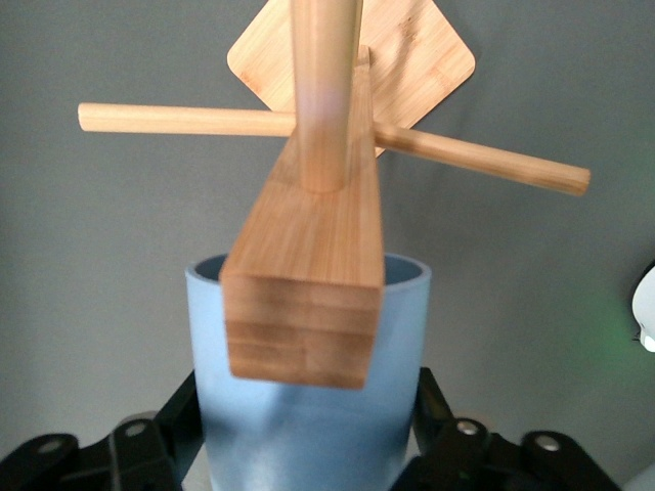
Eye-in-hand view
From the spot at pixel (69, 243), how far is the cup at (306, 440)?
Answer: 49.6 centimeters
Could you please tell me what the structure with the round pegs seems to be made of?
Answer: It seems to be made of light-coloured wood.
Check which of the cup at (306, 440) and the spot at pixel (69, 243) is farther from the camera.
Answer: The spot at pixel (69, 243)
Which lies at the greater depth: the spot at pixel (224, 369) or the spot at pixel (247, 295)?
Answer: The spot at pixel (224, 369)
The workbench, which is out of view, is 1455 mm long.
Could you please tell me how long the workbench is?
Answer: 1455 mm
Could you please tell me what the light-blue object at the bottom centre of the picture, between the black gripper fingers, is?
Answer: It is a cup.
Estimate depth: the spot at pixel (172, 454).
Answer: 11.7 centimeters
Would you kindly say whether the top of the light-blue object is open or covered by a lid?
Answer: Open, with no lid
